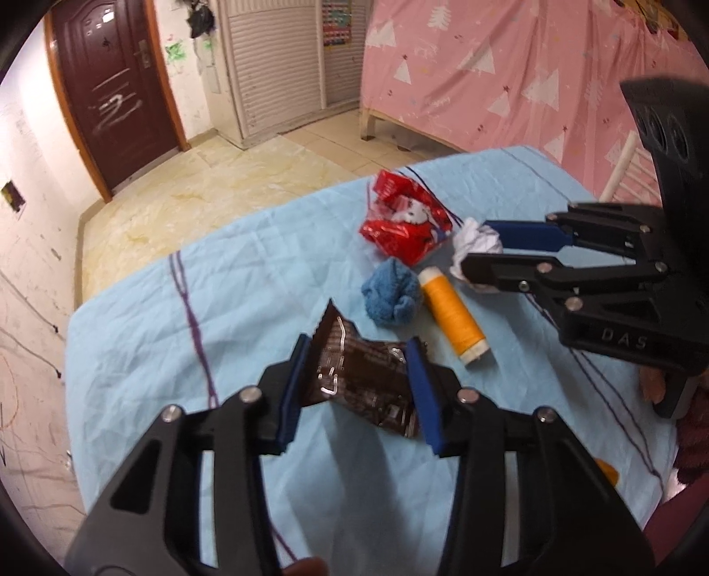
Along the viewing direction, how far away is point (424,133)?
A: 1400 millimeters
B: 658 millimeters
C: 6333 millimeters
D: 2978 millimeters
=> A
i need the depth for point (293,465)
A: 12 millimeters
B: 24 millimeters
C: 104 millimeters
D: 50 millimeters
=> C
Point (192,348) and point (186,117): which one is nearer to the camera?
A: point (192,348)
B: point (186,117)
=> A
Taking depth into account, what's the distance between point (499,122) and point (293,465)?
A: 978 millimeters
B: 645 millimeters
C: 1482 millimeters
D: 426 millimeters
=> C
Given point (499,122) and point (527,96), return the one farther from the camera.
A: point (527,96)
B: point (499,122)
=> B
